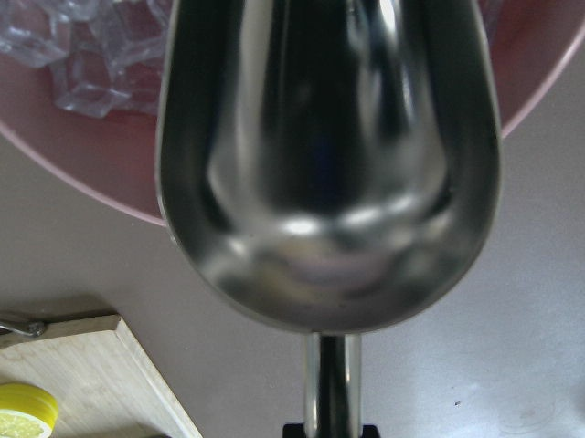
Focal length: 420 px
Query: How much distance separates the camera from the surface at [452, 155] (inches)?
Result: It's roughly 5.5 inches from the lens.
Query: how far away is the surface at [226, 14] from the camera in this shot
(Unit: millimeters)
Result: 131 millimeters.
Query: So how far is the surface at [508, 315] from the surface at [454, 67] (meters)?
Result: Roughly 0.281 meters in a straight line.
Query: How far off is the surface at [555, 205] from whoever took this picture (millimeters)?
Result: I'd say 283 millimeters.
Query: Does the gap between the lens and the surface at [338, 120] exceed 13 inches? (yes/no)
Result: no
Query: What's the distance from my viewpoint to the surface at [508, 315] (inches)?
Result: The surface at [508, 315] sits about 13.8 inches away.
